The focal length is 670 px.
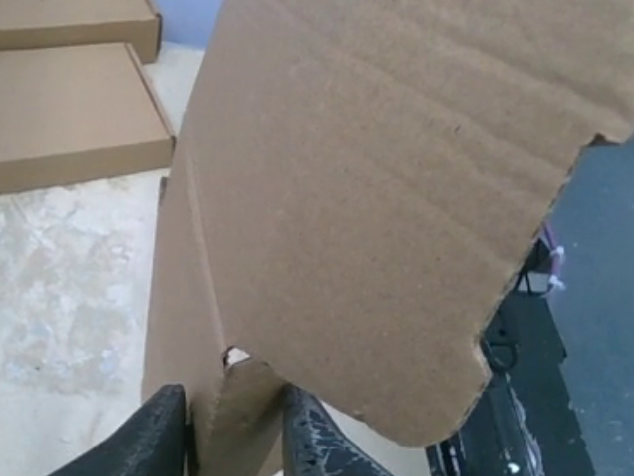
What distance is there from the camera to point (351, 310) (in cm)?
11.3

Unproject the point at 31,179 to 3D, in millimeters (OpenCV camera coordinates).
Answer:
(-227, -47, 521)

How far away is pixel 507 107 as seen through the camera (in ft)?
0.31

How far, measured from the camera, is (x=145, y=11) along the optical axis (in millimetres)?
634

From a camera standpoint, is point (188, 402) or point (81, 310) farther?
point (81, 310)

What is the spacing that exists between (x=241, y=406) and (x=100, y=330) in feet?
1.18

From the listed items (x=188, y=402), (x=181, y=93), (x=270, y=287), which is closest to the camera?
(x=270, y=287)

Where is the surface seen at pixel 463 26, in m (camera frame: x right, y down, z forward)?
(0.020, -0.030, 0.098)

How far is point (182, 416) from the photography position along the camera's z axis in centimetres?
13.1

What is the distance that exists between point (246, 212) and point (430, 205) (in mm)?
49

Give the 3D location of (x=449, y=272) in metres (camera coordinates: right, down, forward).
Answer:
(0.020, 0.005, 0.102)

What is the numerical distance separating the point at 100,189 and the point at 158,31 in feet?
0.60

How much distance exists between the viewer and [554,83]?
0.09 meters

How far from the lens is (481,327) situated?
101 mm

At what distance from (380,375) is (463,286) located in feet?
0.07

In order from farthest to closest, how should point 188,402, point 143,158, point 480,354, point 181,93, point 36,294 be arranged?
point 181,93 → point 143,158 → point 36,294 → point 188,402 → point 480,354

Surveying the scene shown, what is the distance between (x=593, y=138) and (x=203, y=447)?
9.6cm

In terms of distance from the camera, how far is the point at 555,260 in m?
0.63

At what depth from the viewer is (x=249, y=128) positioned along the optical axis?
151 mm

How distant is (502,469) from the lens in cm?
48.4

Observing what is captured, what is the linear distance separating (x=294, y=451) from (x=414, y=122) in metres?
0.06

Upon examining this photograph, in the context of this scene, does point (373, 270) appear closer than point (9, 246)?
Yes

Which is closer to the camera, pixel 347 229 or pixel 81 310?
pixel 347 229
